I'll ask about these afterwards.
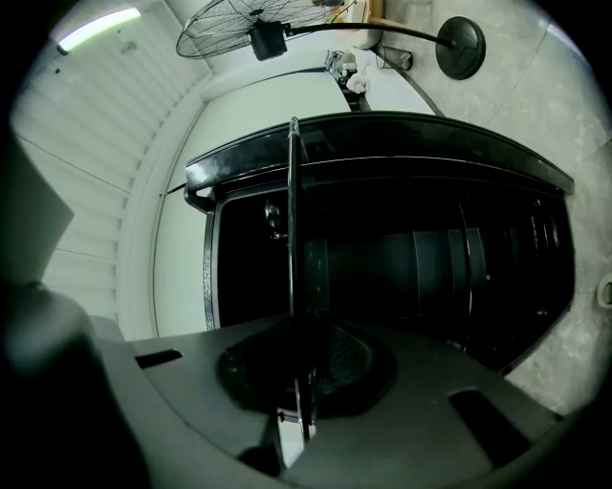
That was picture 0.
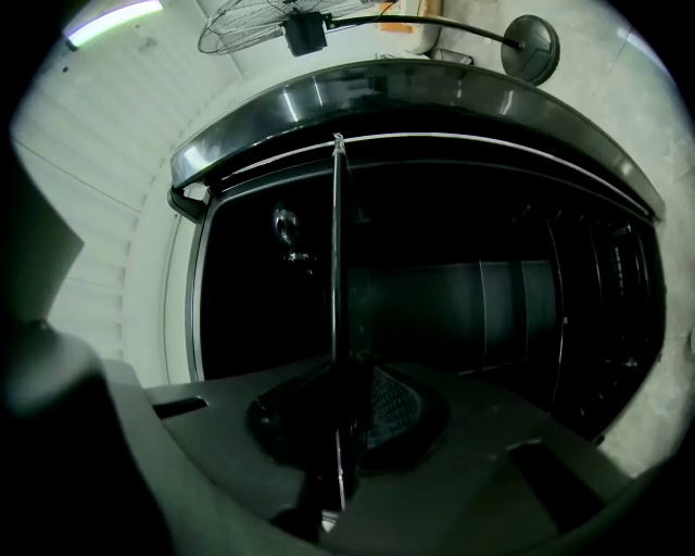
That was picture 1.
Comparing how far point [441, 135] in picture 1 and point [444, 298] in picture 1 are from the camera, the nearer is point [441, 135] in picture 1.
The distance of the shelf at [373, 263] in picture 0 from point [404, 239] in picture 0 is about 5.2 in.
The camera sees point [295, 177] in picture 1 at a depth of 4.8 in.
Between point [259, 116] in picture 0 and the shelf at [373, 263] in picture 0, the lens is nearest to the shelf at [373, 263] in picture 0.
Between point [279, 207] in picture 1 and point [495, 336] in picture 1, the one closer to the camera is point [279, 207] in picture 1.
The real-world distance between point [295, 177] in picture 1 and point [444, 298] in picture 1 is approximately 15.4 in.
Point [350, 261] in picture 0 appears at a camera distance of 17.4 in.
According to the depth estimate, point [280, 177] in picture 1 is 5.0 in from the camera.
